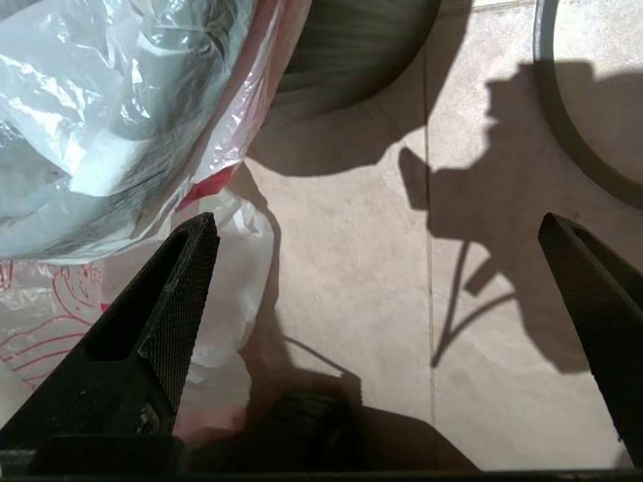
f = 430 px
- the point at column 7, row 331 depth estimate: 0.488 metres
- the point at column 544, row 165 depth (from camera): 0.310 metres
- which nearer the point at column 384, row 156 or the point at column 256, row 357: the point at column 384, row 156
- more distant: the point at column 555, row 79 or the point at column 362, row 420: the point at column 362, row 420
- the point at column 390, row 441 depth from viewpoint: 0.459 metres
